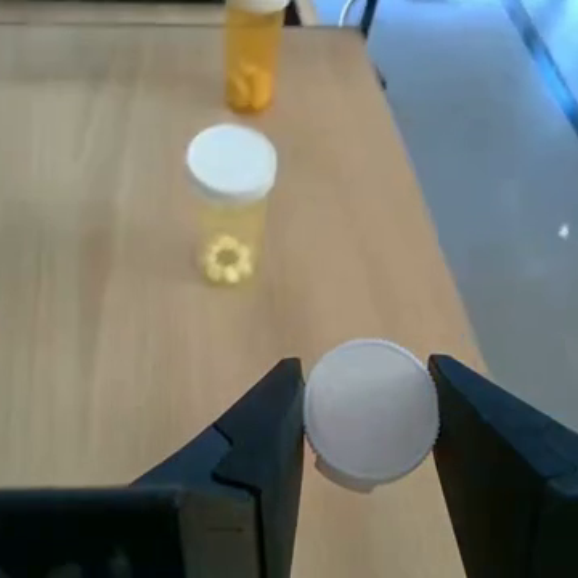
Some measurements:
Query: Planning a pinch grasp: is the white cap seen at [371, 398] narrower than the 6 cm finger gap?
[A] No
[B] Yes
Result: [B] Yes
Query: What's the z-distance of the white cap seen at [371, 398] from the camera?
[A] 14 cm
[B] 19 cm
[C] 10 cm
[D] 27 cm
Result: [C] 10 cm
Query: I want to know how far the yellow medicine bottle seen at [233, 158] is from the camera.
[A] 25 cm
[B] 15 cm
Result: [B] 15 cm
